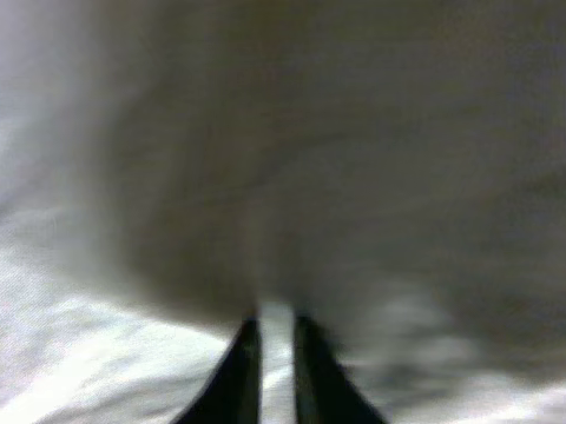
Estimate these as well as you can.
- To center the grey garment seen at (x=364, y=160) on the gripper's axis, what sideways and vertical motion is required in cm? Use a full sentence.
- In its own frame, the gripper should go toward the grey garment seen at (x=364, y=160) by 1.9 cm to the right and 4.7 cm up.
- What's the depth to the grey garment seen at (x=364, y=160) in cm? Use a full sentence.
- From the viewpoint of this photo, the grey garment seen at (x=364, y=160) is 7.9 cm away.
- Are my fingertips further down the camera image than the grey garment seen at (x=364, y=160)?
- Yes.
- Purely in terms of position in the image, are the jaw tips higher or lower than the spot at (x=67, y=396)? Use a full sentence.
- In the image, the jaw tips appear higher than the spot at (x=67, y=396).
